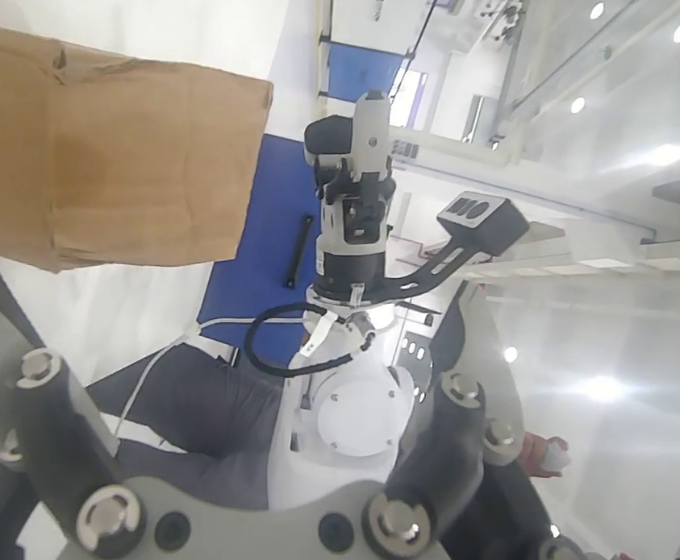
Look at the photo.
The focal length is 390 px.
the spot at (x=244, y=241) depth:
67.9 cm
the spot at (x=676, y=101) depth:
463.2 cm
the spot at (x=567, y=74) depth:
543.7 cm
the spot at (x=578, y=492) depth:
558.8 cm
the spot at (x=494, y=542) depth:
8.2 cm
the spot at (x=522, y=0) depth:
564.7 cm
